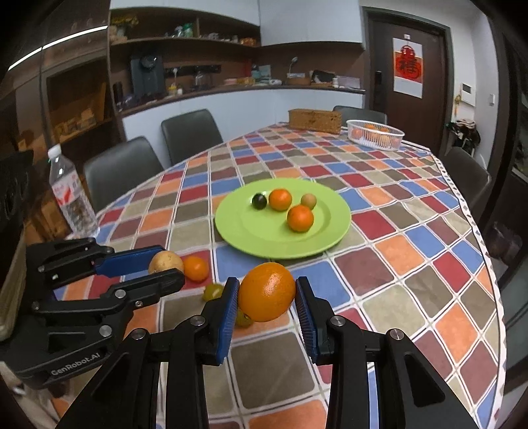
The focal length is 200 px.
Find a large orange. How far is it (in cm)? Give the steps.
Location: (266, 292)
Endpoints: (247, 315), (285, 268)
Span in the image = √((285 − 247)² + (315 − 268)²) = 60 px
Real span ≈ 3.6 cm
Depth = focal length × real span ÷ span in the image = 200 × 3.6 ÷ 60 = 12.0 cm
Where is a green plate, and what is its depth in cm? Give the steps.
Location: (263, 233)
Endpoints: (215, 218), (350, 218)
Span in the image = 350 − 215 = 135 px
Real span ≈ 21.1 cm
Depth = focal length × real span ÷ span in the image = 200 × 21.1 ÷ 135 = 31.3 cm
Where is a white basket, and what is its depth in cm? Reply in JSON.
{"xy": [380, 136], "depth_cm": 62.2}
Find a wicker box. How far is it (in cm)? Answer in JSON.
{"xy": [325, 121], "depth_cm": 82.1}
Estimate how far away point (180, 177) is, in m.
0.516
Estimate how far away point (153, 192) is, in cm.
46.4
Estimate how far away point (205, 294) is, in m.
0.208
